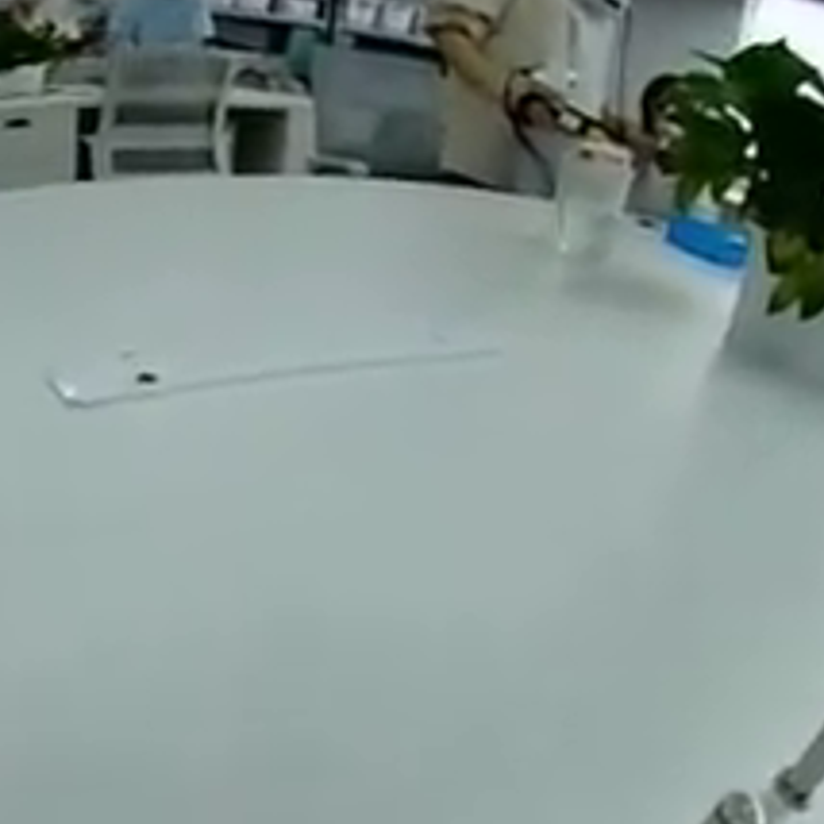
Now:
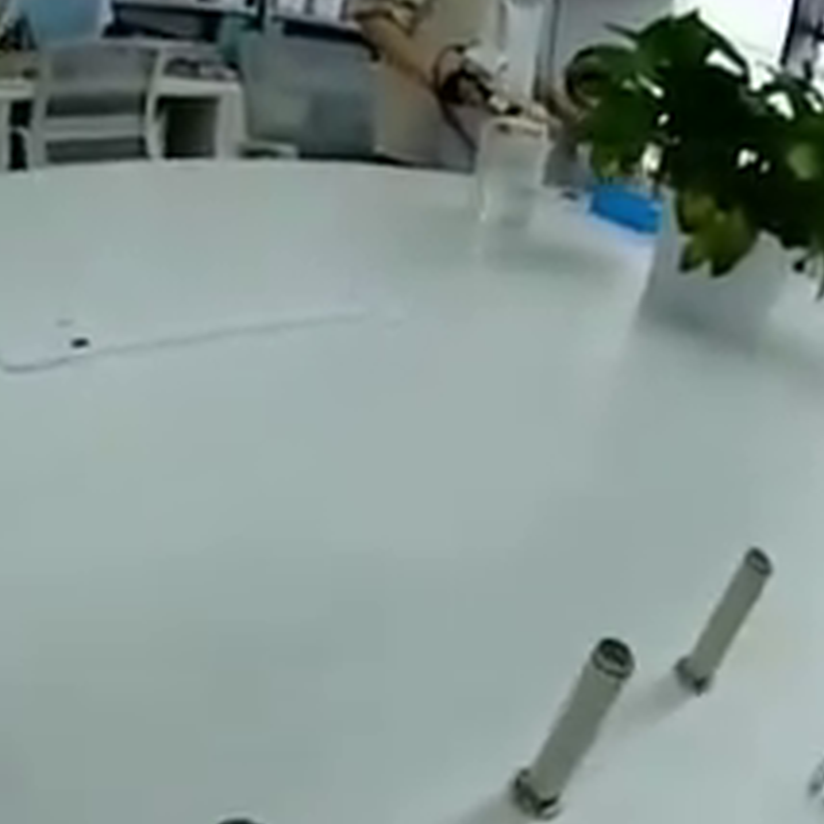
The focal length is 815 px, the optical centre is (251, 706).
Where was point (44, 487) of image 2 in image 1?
[101, 547]
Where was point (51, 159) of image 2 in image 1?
[118, 169]
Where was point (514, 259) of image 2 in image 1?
[591, 293]
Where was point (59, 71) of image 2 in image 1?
[128, 78]
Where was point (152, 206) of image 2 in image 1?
[220, 224]
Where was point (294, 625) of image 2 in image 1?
[375, 728]
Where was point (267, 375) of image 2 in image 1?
[345, 421]
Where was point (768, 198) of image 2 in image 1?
out of view
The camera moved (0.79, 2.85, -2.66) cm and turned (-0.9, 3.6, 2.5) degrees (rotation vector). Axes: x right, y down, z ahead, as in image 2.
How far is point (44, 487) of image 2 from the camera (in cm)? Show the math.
Match in image 1: (101, 547)
Lens distortion: too large to triangulate
Estimated depth ≈ 31.7 cm
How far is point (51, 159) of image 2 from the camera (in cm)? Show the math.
Match in image 1: (118, 169)
Lens distortion: too large to triangulate
Estimated depth ≈ 235.7 cm
